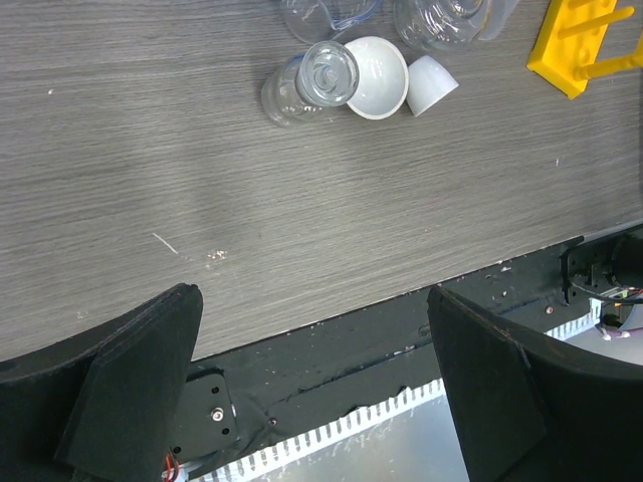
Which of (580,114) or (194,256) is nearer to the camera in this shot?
(194,256)

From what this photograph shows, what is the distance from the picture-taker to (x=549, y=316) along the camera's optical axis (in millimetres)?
479

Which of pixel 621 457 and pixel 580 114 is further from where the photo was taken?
pixel 580 114

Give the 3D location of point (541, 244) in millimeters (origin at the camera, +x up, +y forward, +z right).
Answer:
(-2, 458, 255)

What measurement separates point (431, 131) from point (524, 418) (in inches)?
13.15

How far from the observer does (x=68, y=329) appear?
284mm

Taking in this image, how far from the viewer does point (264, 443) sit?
1.172 ft

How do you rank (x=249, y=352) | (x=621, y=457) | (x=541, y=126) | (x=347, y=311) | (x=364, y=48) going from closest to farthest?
(x=621, y=457) < (x=364, y=48) < (x=249, y=352) < (x=347, y=311) < (x=541, y=126)

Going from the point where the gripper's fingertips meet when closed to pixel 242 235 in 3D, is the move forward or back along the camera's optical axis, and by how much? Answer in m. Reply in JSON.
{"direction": "forward", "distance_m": 0.173}

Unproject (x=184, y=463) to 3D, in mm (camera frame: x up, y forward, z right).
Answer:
(-185, 328, -116)

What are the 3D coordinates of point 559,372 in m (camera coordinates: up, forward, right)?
(-0.023, 0.070, 0.042)

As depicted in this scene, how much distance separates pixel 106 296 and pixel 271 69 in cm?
21.5

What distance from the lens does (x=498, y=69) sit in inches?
15.58

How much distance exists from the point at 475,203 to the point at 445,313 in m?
0.31

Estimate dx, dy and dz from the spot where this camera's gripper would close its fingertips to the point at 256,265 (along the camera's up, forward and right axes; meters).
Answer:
(-0.001, 0.182, -0.052)

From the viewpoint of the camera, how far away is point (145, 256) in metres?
0.30

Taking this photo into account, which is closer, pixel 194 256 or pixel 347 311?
pixel 194 256

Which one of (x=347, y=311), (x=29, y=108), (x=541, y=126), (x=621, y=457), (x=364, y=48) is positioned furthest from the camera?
(x=541, y=126)

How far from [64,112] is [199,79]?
0.307 feet

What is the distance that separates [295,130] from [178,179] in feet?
0.34

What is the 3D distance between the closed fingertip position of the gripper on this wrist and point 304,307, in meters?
0.21

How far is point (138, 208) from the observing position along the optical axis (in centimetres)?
28.9

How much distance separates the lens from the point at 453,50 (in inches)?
14.64

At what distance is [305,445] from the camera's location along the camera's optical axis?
1.227ft

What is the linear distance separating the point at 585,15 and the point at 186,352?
0.51 metres

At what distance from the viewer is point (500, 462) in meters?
0.09

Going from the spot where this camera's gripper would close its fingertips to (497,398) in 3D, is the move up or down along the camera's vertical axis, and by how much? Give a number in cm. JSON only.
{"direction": "down", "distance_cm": 1.9}
